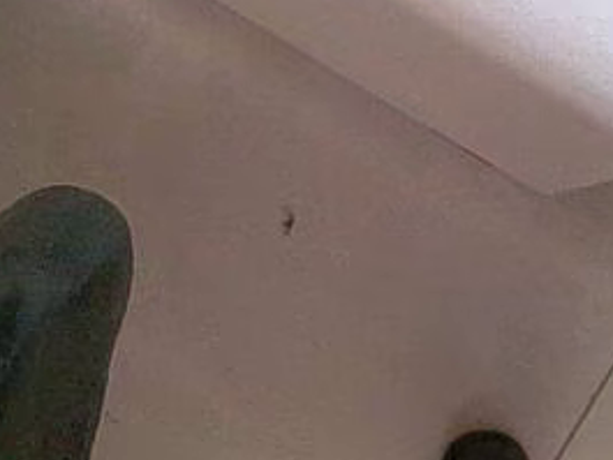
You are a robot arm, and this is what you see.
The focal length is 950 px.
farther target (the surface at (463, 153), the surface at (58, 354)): the surface at (463, 153)
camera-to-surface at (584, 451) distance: 64.8 cm
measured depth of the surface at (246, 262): 67.5 cm
